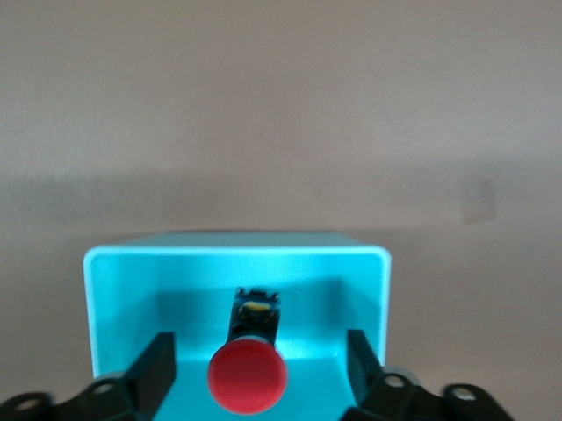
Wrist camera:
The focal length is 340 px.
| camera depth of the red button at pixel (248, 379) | 159 millimetres. |
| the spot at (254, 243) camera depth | 184 millimetres. |
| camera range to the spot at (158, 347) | 136 millimetres. |
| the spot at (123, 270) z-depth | 187 millimetres. |
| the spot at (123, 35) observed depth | 209 millimetres. |
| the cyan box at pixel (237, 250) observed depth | 168 millimetres. |
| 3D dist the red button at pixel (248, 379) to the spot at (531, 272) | 217 millimetres. |
